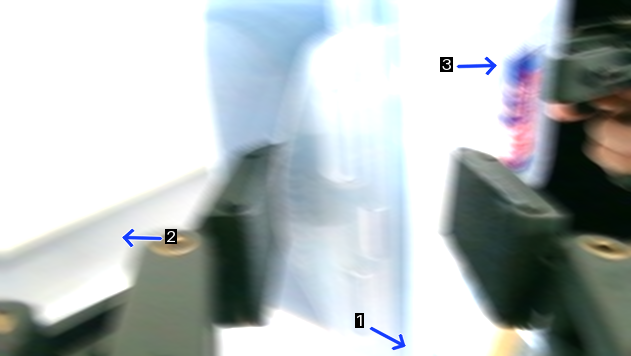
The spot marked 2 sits 0.271 m from the camera.
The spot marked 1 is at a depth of 0.122 m.
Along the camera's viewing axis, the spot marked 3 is 0.181 m out.
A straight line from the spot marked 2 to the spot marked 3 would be 0.239 m long.
